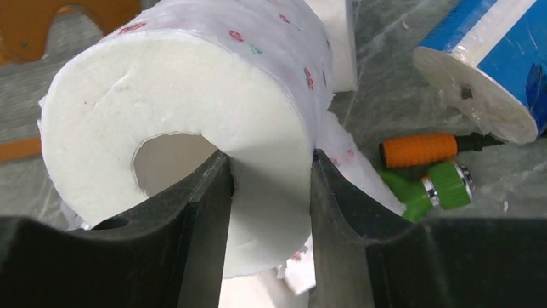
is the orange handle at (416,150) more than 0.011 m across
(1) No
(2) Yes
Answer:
(2)
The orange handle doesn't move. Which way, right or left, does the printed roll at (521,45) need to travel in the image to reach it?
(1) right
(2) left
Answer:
(2)
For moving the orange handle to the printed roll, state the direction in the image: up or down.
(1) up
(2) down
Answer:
(1)
